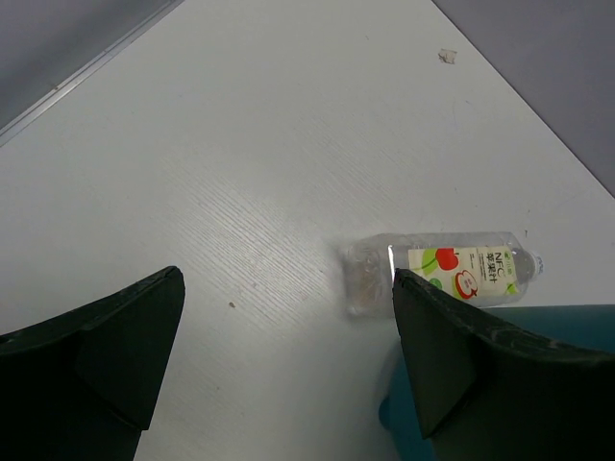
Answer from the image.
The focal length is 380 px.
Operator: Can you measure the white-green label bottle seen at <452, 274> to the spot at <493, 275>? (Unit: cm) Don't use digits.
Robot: Five centimetres
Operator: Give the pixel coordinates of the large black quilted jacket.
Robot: Not in frame
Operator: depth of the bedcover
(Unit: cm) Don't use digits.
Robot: Not in the image
